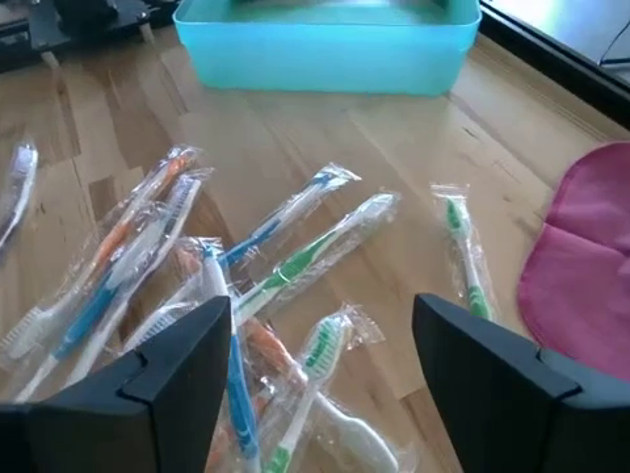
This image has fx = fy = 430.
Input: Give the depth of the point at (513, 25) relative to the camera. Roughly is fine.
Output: about 16 inches
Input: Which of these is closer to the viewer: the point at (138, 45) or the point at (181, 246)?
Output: the point at (181, 246)
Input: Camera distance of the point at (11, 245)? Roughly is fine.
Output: about 11 inches
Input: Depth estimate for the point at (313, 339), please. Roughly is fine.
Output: about 9 inches
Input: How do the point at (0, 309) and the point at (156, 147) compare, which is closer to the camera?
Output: the point at (0, 309)
